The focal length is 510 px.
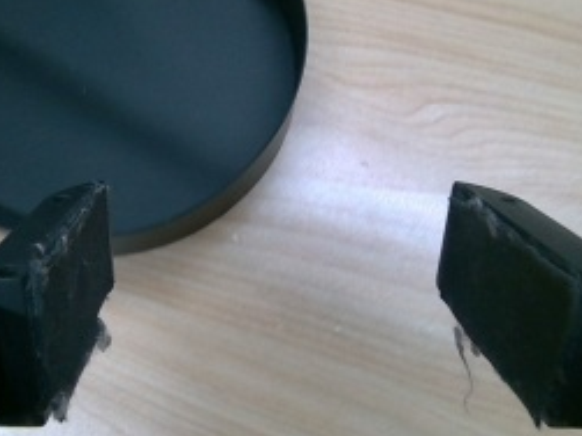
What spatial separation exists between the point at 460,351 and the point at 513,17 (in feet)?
0.466

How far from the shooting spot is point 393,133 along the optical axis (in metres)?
0.201

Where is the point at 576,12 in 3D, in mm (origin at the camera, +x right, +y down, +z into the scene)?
(121, -88, 225)

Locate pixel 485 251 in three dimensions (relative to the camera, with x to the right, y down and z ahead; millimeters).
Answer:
(33, 6, 90)

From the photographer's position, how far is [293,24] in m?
0.201

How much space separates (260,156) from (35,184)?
0.283 ft

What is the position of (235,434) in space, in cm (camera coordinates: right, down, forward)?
(-1.9, 7.1, 16.6)

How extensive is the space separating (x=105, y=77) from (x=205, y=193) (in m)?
0.065

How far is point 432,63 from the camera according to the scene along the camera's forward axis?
21.1cm

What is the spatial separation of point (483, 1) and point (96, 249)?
203 mm

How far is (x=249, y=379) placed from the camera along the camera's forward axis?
17.1 centimetres

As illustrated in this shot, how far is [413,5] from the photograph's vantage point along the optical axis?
218mm

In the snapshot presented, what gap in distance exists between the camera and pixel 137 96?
19.4 cm

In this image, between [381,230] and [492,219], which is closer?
[492,219]

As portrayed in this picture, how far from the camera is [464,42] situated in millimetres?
216

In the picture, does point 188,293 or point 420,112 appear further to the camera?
point 420,112

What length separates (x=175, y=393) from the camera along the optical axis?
0.168m

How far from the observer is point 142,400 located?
0.544 feet

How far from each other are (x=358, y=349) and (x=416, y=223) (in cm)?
5.1

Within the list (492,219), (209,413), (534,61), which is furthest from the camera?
(534,61)

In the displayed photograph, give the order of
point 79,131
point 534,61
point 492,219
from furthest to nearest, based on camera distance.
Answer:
1. point 534,61
2. point 79,131
3. point 492,219

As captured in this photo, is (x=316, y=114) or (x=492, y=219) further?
(x=316, y=114)

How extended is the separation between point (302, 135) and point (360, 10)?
64 millimetres
